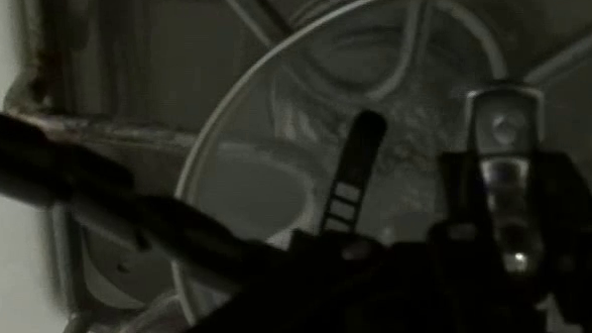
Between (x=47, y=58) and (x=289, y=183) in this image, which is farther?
(x=47, y=58)

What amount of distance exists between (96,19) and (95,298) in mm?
109

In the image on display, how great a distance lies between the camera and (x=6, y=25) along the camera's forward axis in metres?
0.221

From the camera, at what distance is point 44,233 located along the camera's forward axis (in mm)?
264

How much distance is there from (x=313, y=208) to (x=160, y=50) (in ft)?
0.234

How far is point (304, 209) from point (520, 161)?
71mm

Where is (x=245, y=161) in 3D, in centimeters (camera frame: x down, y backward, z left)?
(-0.1, -19.6, 1.3)

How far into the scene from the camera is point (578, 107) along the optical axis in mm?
216

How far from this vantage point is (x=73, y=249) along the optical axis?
0.269 meters

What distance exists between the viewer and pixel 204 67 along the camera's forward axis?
23.3 centimetres

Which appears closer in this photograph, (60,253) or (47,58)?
(47,58)

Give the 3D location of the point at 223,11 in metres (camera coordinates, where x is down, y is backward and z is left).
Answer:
(-0.046, -0.222, 0.021)

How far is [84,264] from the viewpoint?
0.901 feet

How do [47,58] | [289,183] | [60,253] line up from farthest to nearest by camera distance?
[60,253] > [47,58] > [289,183]

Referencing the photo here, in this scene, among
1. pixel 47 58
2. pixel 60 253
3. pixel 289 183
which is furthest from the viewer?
pixel 60 253

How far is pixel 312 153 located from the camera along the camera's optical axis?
7.71 inches

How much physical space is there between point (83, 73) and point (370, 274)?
15.3 cm

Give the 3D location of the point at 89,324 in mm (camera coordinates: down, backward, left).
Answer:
(57, -282, 74)

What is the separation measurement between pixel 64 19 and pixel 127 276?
0.318 feet

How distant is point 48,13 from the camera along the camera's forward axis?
0.224 meters

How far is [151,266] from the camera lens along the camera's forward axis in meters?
0.271

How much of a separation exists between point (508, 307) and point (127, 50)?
0.167 meters
